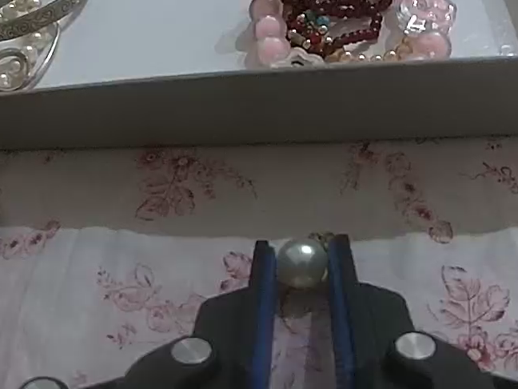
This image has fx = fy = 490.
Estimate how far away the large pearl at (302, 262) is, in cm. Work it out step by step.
Actual size ~ 1.3 cm
Opposite edges: (302, 238), (302, 290)
Apparent size = 290 - 238 = 52 px
Distance = focal length * actual size / apparent size = 490 * 1.3 / 52 = 12.2 cm
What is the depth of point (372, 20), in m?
0.18
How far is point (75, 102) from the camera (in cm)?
14.2
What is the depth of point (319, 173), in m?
0.15
